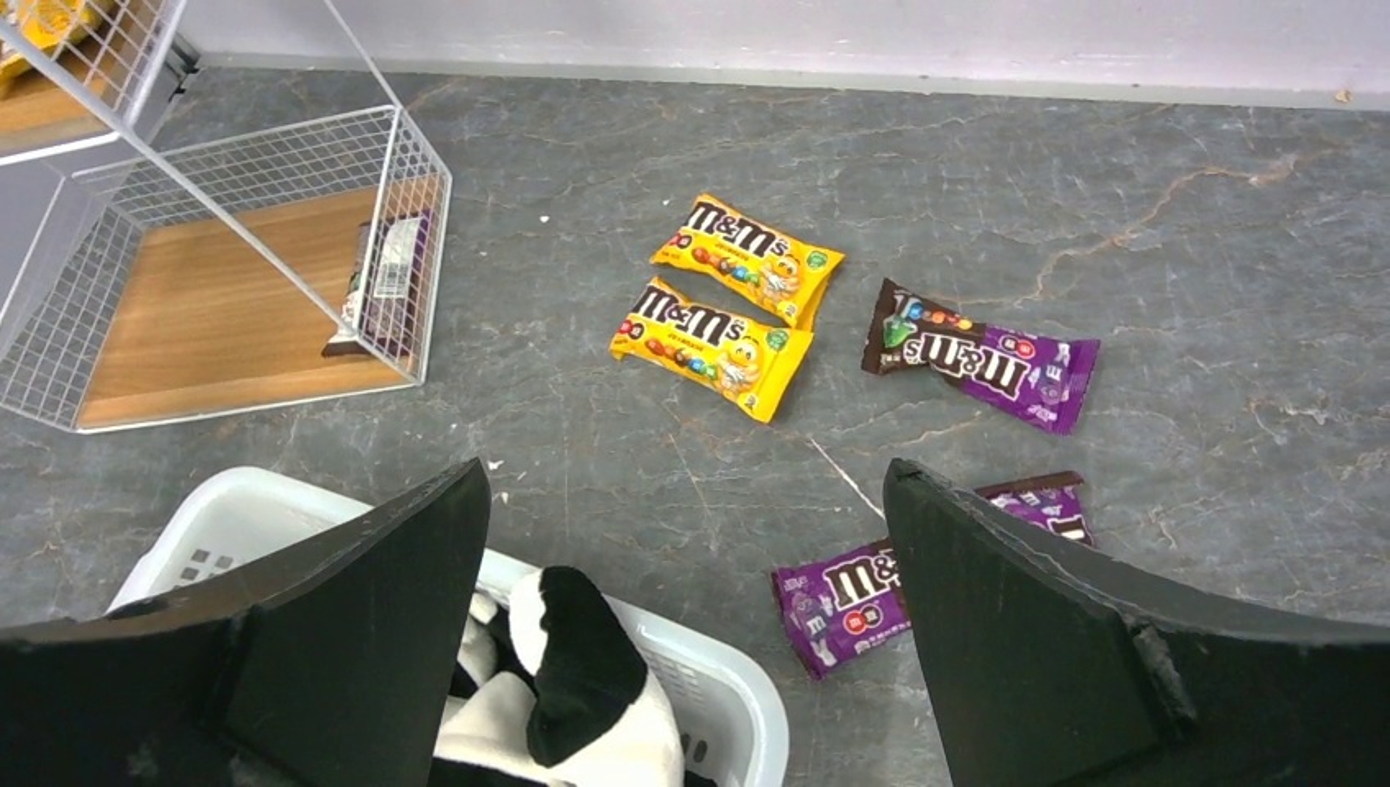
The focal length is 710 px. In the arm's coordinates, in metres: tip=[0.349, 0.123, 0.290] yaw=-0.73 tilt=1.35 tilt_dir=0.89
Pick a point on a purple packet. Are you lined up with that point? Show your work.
Purple packet: at (1020, 369)
Where the gripper would land, going straight down: (784, 643)
Offset right in the picture ≈ 0.146 m
Offset up in the picture ≈ 0.144 m
Picture right, in the arm's axes = (cos(yaw), sin(yaw)) = (cos(-0.73), sin(-0.73)) = (0.745, -0.667)
Picture up, in the arm's axes = (-sin(yaw), cos(yaw)) = (0.667, 0.745)
Move = offset right × picture right + offset up × picture up = 0.146 × (0.745, -0.667) + 0.144 × (0.667, 0.745) = (0.205, 0.010) m
New position = tip + move = (0.349, 0.123) + (0.205, 0.010) = (0.554, 0.133) m
Length of the move = √(0.205² + 0.010²) = 0.205 m
Lined up (within 0.02 m)? 0.205 ≥ 0.02, so no
